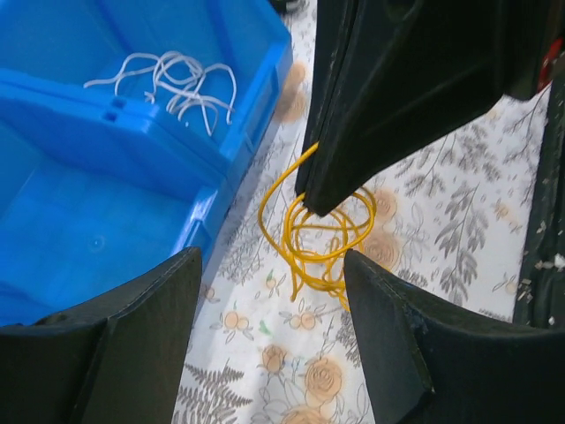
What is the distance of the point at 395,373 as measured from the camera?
0.087 meters

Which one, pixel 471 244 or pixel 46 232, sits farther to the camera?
pixel 46 232

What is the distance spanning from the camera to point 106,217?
1.059ft

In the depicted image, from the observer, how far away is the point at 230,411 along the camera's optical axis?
0.252 m

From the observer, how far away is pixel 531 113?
0.314m

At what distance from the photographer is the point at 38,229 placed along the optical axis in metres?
0.327

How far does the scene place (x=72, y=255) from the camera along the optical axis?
1.024 feet

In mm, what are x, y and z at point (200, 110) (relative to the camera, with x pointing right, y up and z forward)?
(-76, 107, 354)

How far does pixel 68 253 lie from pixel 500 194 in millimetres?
384

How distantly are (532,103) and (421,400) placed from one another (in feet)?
1.154

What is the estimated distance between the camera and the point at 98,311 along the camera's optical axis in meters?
0.079

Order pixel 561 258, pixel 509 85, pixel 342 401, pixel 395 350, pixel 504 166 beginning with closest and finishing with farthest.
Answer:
pixel 395 350
pixel 509 85
pixel 342 401
pixel 561 258
pixel 504 166

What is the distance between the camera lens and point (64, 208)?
0.332 meters

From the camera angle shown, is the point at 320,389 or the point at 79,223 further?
the point at 79,223

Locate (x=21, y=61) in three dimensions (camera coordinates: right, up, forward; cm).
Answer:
(-23.0, 13.9, 31.0)

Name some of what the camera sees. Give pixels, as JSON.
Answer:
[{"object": "yellow cable", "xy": [322, 241]}]

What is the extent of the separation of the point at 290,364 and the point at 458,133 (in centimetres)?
25.0

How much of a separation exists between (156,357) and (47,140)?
28.3 cm
